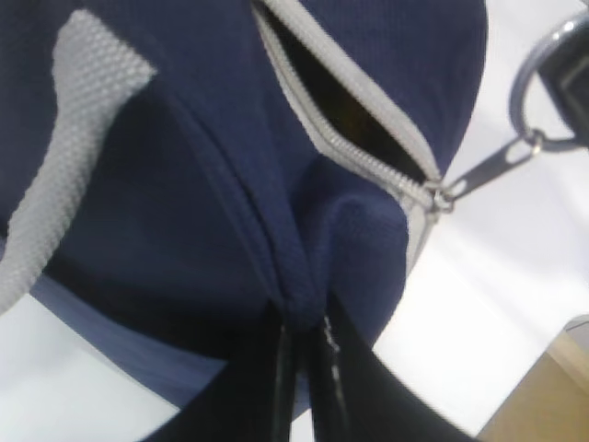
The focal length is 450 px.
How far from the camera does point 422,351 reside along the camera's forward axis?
28.0 cm

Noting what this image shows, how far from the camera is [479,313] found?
304 mm

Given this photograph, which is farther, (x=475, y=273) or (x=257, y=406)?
(x=475, y=273)

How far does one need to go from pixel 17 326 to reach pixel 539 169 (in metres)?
0.393

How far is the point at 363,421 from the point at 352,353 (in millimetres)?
21

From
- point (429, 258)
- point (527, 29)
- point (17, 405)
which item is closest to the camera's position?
point (17, 405)

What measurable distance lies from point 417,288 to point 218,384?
244 millimetres

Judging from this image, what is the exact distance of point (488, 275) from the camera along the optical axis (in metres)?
0.320

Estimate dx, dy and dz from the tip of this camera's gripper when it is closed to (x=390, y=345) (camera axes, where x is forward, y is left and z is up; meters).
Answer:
(0.155, -0.054, -0.051)

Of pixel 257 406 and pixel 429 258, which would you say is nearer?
pixel 257 406

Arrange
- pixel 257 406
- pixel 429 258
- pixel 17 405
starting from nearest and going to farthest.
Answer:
pixel 257 406
pixel 17 405
pixel 429 258

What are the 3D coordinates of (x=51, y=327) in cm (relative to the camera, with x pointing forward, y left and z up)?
(23.2, 12.6, -6.1)

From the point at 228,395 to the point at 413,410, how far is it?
0.029 meters

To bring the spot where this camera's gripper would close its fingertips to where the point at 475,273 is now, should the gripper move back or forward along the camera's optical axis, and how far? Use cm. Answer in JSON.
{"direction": "forward", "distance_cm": 19.9}

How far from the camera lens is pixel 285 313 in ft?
0.327

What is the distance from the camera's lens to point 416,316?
290 millimetres

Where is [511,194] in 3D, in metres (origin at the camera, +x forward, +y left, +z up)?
(0.366, -0.171, 0.011)

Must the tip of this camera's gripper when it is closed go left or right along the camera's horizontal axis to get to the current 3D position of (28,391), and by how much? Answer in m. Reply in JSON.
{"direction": "left", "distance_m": 0.130}

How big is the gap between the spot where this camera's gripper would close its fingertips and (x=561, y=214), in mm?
331

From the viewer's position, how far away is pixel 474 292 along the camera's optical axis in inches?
12.23

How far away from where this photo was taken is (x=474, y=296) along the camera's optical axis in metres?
0.309

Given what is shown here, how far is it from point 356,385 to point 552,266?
0.323 meters

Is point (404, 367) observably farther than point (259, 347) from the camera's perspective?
Yes

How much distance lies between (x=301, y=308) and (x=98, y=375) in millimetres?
177

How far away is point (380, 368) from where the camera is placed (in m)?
0.081

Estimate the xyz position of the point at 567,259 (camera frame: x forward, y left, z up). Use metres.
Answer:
(0.350, -0.207, -0.039)

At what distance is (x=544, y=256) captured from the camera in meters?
0.345
